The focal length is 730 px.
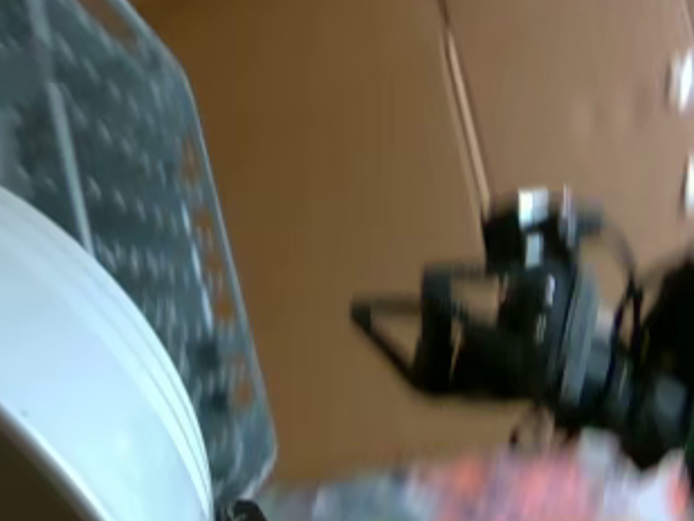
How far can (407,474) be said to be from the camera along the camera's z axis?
106.8cm

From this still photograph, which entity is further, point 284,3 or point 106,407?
point 284,3

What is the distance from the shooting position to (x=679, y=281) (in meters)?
0.462

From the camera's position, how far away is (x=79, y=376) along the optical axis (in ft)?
0.205

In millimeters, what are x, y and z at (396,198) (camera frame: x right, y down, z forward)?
(64, -86, 1048)

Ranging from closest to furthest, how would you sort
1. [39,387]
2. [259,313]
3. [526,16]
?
[39,387] < [526,16] < [259,313]

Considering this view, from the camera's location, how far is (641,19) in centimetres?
97.3

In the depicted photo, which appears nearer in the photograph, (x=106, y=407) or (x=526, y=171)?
(x=106, y=407)

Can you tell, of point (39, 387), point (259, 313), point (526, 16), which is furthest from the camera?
point (259, 313)

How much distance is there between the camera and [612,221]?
1.002 metres

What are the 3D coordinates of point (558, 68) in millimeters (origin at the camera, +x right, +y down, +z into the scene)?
(260, -243, 989)

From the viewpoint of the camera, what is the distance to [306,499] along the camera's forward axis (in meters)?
1.075

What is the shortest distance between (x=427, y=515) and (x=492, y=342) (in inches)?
29.56

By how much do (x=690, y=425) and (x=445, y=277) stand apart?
0.589 feet

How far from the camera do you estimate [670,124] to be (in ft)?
3.222

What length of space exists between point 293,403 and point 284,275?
0.189 metres

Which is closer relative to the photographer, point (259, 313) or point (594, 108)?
point (594, 108)

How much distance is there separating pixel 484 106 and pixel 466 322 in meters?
0.663

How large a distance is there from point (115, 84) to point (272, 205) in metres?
0.394

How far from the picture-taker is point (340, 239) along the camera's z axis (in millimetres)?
1057

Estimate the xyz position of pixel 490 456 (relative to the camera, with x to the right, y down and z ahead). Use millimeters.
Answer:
(194, 274, 1061)

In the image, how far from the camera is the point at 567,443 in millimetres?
459

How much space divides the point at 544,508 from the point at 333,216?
0.497 metres
